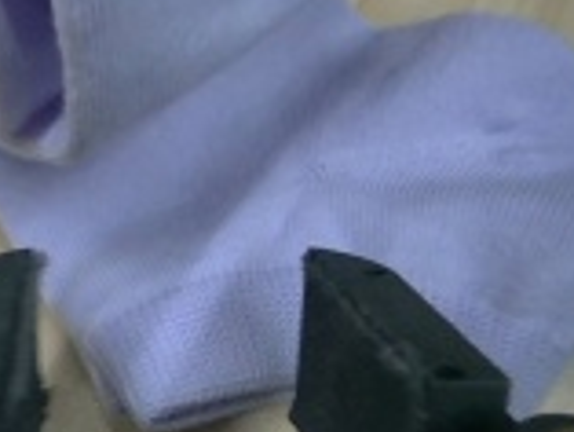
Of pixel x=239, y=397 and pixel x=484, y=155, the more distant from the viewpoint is pixel x=484, y=155.
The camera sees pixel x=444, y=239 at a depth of 0.116 m.
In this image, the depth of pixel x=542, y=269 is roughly 0.124 m.
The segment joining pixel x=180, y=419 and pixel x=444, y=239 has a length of 0.044 m.
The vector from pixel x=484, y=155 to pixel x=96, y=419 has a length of 0.077 m.
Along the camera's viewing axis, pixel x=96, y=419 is 0.115 m out.
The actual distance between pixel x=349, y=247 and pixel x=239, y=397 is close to 0.025 m.
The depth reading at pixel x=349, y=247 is 0.111 m.
